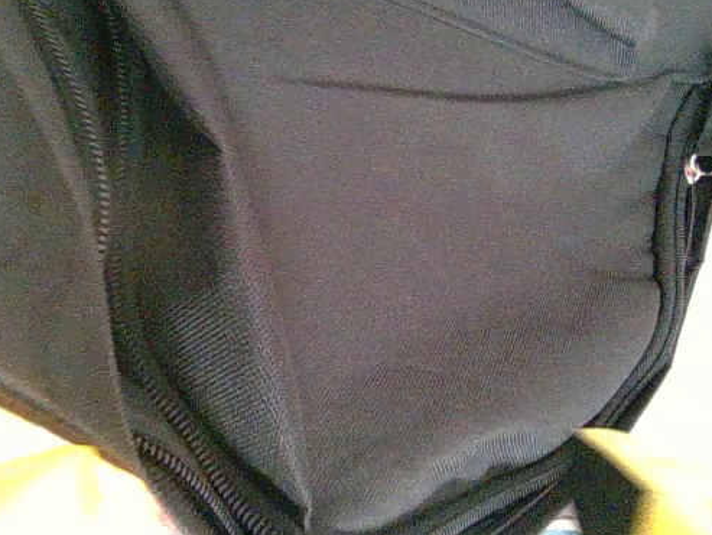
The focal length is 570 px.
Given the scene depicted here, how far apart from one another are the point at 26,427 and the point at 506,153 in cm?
19.3

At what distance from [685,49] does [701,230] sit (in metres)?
0.08

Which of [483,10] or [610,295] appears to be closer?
[483,10]

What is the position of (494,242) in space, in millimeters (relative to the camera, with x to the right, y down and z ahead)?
(55, -10, 228)

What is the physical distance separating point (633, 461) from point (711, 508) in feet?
0.06

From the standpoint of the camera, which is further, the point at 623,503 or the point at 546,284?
the point at 546,284

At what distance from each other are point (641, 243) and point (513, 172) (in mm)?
79

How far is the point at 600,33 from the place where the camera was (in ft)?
0.68

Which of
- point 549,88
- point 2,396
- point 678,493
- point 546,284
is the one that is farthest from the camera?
point 546,284

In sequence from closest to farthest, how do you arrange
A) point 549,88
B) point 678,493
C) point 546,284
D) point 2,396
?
point 678,493
point 2,396
point 549,88
point 546,284

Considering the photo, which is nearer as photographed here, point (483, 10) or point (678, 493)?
point (678, 493)

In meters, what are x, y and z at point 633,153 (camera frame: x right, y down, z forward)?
(0.120, -0.049, 0.252)

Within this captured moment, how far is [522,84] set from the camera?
209mm

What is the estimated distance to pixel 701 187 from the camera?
26.4 cm

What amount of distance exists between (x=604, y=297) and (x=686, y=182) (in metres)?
0.07

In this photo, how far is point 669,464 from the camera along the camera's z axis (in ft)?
0.27

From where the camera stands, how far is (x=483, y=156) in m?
0.21

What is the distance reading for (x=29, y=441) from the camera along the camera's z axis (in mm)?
179

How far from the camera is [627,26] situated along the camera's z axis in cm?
21.1

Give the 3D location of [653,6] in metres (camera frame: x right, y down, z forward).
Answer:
(0.112, -0.099, 0.217)

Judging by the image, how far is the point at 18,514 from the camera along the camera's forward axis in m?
0.08

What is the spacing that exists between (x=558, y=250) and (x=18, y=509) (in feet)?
0.70

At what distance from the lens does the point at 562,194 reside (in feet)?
0.78
